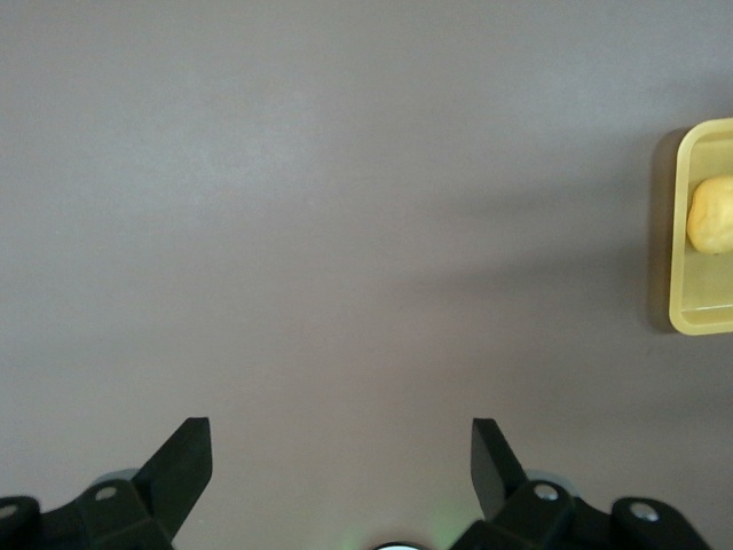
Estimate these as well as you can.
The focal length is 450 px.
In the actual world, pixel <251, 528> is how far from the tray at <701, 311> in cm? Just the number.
69.4

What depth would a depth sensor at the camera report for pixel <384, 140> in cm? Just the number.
53.1

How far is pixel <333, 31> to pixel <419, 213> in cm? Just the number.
23.2

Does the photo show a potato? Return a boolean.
True

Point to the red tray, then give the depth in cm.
Not found

